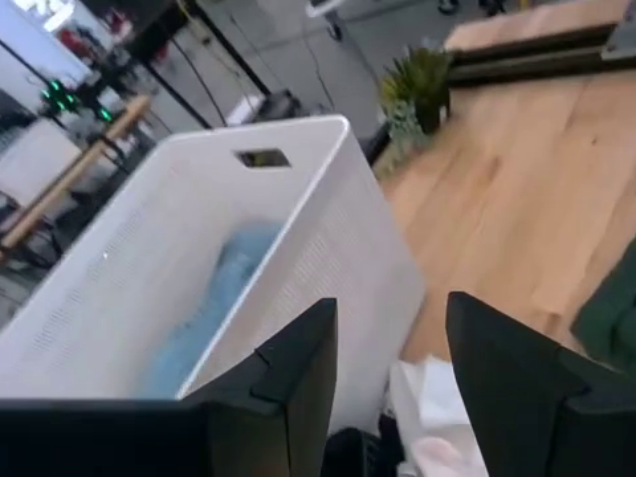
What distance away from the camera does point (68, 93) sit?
2484 millimetres

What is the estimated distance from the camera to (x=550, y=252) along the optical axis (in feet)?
1.288

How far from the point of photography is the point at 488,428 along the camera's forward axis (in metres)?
0.077

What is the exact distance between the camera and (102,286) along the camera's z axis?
0.483m

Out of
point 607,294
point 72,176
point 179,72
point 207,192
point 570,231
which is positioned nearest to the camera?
point 607,294

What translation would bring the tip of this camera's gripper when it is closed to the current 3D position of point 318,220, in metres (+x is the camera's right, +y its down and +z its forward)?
(-0.018, -0.033, 0.199)

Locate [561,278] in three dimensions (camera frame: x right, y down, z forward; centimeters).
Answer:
(21.9, 3.6, 37.0)

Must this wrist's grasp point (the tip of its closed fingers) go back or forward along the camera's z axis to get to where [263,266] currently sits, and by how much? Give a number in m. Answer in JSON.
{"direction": "forward", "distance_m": 0.169}

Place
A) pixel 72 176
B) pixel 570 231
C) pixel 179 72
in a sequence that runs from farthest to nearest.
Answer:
pixel 179 72
pixel 72 176
pixel 570 231

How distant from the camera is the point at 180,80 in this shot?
293.1 cm

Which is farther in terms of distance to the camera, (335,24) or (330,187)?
(335,24)

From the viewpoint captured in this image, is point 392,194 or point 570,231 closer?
point 570,231

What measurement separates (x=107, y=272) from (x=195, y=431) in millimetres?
499

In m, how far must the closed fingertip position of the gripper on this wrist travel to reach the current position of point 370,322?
0.273

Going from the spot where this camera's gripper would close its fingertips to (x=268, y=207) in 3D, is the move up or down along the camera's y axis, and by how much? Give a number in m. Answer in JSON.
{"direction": "up", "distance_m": 0.056}

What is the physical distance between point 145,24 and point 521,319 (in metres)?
2.769

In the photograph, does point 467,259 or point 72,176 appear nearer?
point 467,259

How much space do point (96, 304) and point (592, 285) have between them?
1.620 feet

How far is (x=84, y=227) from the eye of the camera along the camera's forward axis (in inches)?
95.29

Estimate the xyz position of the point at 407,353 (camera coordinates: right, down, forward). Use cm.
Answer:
(8.9, 11.4, 42.1)

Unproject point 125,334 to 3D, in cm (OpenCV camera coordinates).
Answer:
(-21.8, 10.9, 50.1)

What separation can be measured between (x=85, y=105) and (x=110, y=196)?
0.523m

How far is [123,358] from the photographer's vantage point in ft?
1.647

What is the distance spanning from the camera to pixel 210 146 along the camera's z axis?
46.2 centimetres

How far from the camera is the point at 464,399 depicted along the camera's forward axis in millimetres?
87

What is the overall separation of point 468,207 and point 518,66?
0.794ft

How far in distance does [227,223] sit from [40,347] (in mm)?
236
